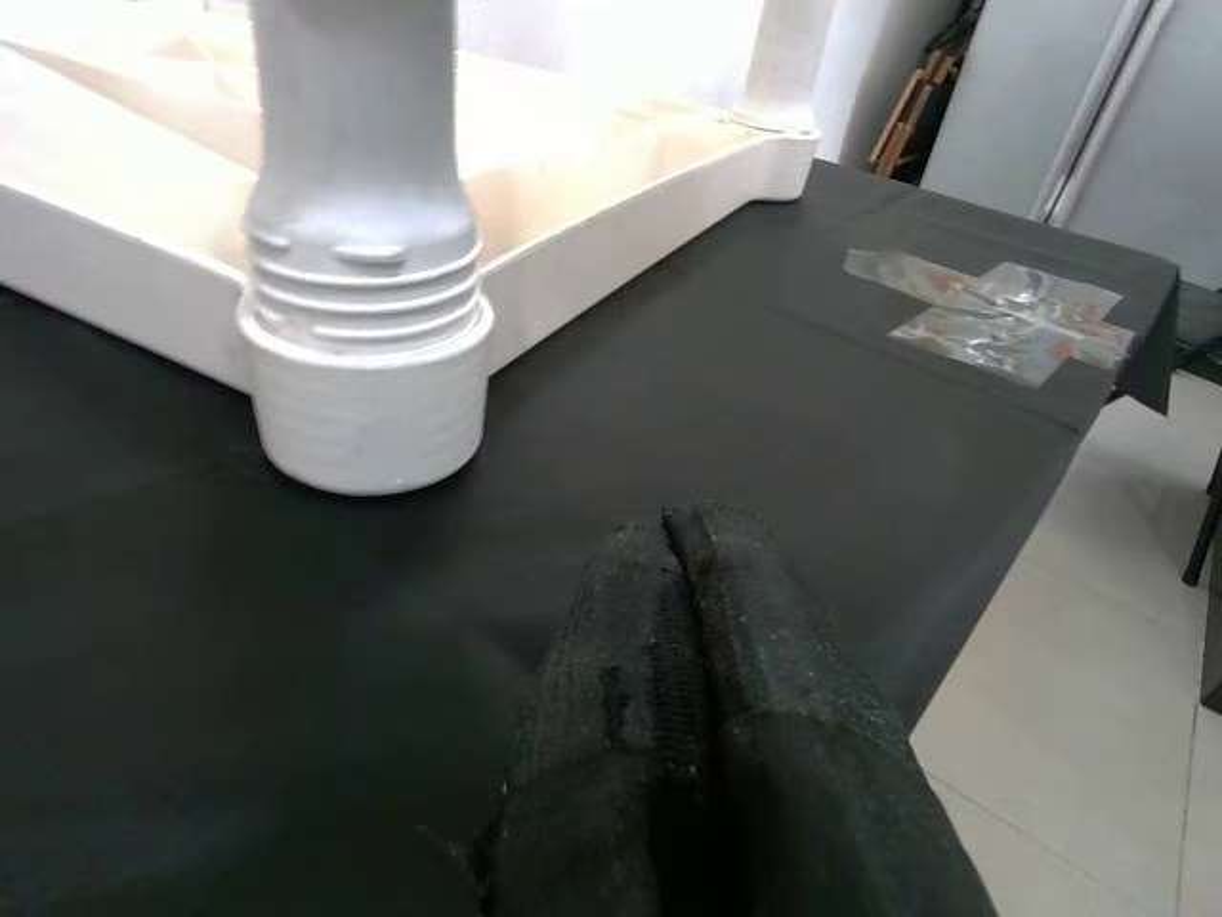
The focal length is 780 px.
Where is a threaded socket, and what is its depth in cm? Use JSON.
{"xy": [373, 425], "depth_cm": 20.6}
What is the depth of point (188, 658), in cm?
17.1
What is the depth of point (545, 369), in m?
0.296
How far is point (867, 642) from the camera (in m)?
0.202
